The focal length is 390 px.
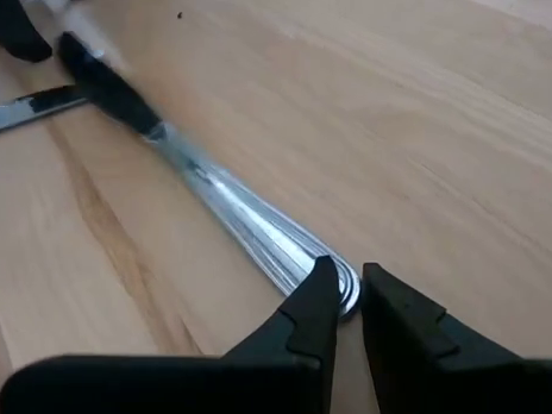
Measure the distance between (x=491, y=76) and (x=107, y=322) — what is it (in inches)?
5.67

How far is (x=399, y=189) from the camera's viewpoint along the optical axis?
109 mm

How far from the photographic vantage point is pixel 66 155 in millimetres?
150

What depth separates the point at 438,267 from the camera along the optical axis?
94 millimetres

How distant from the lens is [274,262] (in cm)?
10.6

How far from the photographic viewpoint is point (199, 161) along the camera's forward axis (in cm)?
13.2

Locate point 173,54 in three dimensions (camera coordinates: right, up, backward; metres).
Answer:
(-0.045, 0.067, -0.172)

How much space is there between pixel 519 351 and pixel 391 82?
0.309ft

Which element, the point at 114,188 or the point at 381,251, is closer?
the point at 381,251

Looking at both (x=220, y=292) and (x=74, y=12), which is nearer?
(x=220, y=292)

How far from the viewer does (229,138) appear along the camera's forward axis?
0.440ft

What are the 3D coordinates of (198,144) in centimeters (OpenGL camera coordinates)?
(-2.7, 2.2, -13.7)

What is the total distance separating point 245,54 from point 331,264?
0.336ft

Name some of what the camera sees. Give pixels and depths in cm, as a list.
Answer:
- utensil (233, 225): 11.6 cm

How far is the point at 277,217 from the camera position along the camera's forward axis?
11.2 cm

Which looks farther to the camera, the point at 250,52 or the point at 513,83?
the point at 250,52

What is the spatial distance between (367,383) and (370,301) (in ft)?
0.061

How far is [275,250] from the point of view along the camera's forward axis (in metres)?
0.107
